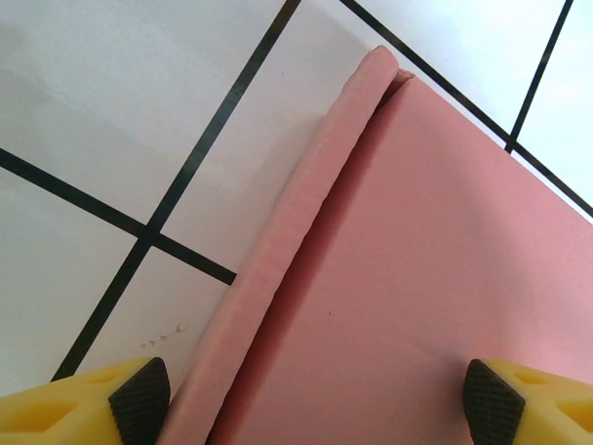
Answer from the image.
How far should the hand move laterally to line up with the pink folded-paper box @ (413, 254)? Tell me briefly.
0.024 m right, more or less.

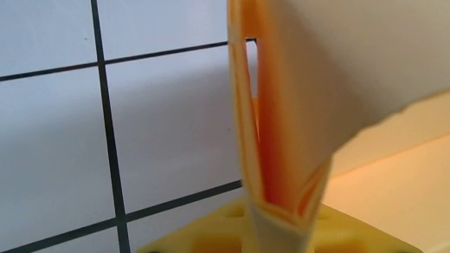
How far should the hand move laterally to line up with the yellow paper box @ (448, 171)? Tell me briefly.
0.076 m right, more or less.

